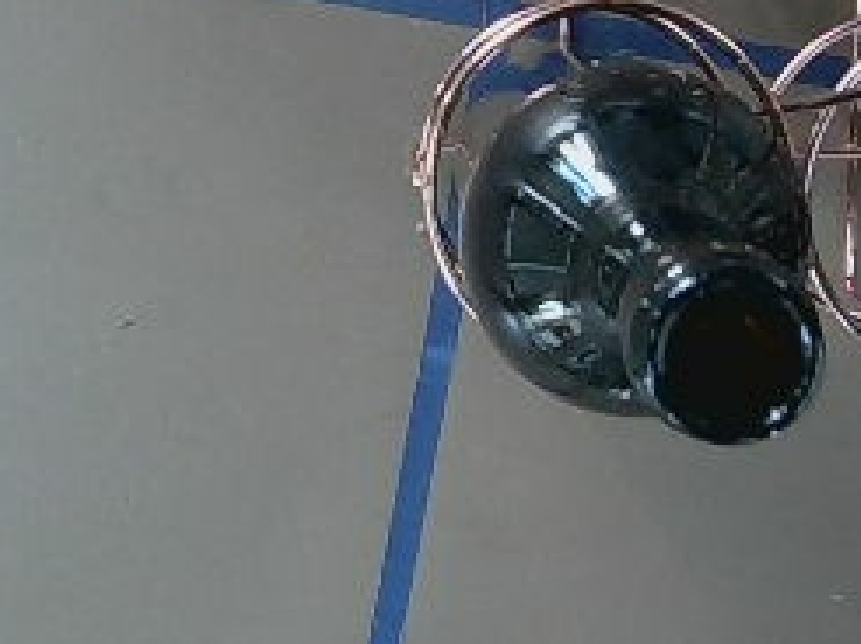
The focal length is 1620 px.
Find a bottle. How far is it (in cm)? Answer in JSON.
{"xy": [600, 218], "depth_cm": 30.5}
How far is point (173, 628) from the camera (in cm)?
48.8
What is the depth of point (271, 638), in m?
0.489
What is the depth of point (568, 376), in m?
0.313
